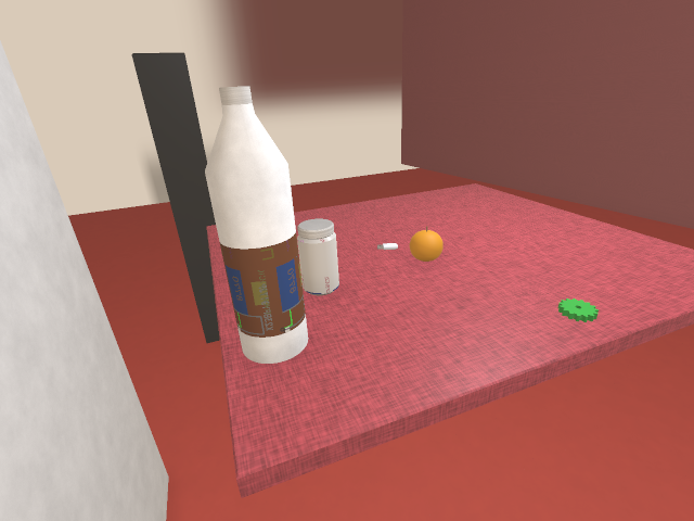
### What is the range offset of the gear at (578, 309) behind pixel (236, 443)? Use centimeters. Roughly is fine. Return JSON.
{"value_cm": 16}

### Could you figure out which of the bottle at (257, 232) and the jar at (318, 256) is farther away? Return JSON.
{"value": "jar"}

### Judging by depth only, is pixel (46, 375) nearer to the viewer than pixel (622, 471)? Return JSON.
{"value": true}

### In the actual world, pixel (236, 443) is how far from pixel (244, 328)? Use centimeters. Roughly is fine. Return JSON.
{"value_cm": 13}

